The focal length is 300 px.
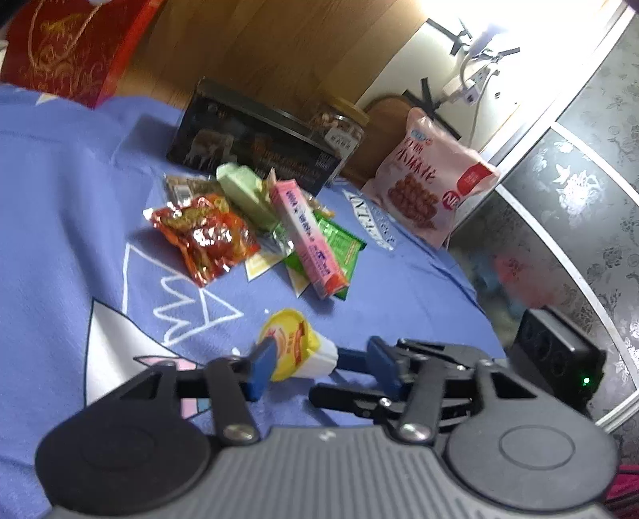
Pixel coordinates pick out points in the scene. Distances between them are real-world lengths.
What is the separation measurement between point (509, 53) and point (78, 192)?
858mm

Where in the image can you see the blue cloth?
(60, 200)

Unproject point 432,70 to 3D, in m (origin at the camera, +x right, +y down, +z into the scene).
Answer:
(0.224, -0.427, 0.491)

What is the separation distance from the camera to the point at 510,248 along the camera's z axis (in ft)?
2.213

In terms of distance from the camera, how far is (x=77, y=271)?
0.444 feet

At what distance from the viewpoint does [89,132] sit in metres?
0.209

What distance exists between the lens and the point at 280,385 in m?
0.183

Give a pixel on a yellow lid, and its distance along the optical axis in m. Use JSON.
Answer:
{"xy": [298, 349], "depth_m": 0.170}

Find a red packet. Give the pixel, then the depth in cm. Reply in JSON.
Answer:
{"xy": [204, 236], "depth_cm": 21.0}

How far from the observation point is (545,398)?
6.1 cm

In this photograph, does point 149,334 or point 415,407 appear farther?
point 149,334

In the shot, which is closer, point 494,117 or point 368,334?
point 368,334

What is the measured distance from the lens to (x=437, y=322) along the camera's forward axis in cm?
39.3

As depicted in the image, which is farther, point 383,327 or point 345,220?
point 345,220

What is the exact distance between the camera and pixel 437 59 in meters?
0.471

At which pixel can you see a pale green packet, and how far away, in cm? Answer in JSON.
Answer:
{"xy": [246, 192], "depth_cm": 26.3}

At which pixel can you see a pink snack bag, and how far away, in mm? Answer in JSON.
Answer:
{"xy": [435, 180], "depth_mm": 547}

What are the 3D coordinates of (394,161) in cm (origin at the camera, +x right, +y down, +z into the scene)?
(14.3, -23.5, 57.8)

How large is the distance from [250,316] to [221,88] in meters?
0.323

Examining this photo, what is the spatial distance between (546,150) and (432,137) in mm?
400

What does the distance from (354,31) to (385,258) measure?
0.401 m

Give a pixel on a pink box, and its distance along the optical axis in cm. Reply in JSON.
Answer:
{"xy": [308, 236], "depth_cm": 26.5}

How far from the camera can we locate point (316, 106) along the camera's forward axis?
466 millimetres
